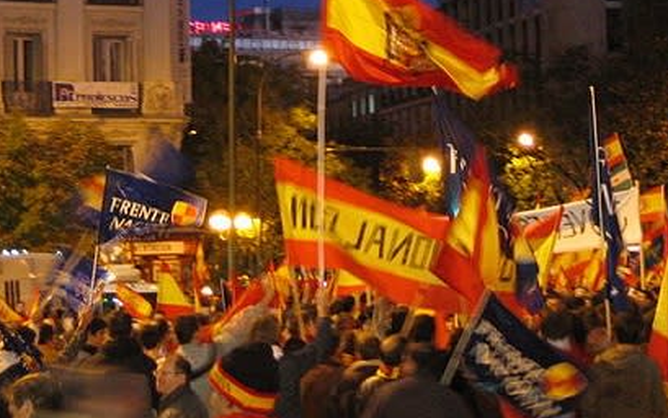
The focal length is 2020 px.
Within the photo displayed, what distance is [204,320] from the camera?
1615 cm

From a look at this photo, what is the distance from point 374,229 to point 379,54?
153 cm

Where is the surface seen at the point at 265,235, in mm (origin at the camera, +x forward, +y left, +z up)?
(49849, 1686, -662)

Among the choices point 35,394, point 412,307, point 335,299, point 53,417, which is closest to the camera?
point 53,417

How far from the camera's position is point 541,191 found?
5539 cm

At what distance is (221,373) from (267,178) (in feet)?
148

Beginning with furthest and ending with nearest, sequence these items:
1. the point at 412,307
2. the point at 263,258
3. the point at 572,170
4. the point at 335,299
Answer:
the point at 572,170
the point at 263,258
the point at 335,299
the point at 412,307

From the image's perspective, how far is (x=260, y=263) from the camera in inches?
1544

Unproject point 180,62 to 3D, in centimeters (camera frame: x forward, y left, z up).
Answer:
(5122, 388, 370)

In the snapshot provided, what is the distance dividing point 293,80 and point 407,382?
183 feet

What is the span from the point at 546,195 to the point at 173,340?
140 feet

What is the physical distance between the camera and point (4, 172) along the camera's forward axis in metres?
44.3

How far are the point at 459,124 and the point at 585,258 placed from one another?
534 inches

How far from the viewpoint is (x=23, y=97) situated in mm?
47407

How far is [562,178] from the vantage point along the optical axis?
58.6 m

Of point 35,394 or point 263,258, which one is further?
point 263,258

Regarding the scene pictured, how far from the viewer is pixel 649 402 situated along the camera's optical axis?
11.9m

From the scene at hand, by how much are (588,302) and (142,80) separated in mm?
28849

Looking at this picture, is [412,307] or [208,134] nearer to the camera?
[412,307]

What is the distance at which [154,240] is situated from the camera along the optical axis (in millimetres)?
40886

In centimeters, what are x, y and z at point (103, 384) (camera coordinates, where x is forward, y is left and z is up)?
(640, 72, -55)

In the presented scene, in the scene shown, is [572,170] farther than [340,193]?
Yes

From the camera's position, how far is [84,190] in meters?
25.9
